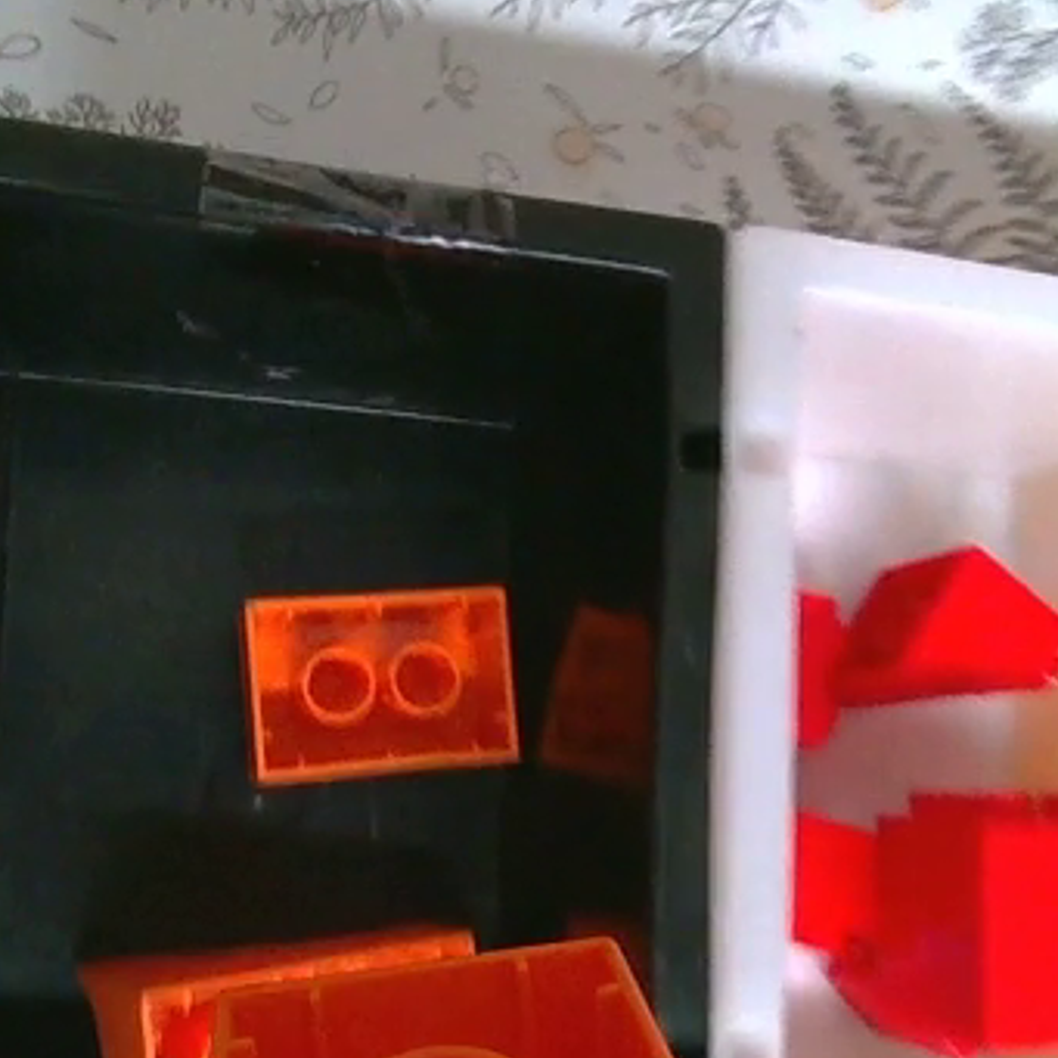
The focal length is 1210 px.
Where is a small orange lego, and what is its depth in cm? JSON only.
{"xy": [373, 684], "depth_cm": 21.6}
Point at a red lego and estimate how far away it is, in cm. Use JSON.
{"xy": [944, 628], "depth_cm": 23.5}
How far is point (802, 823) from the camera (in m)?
0.224
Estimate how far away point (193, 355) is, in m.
0.217
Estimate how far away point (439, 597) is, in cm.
22.1
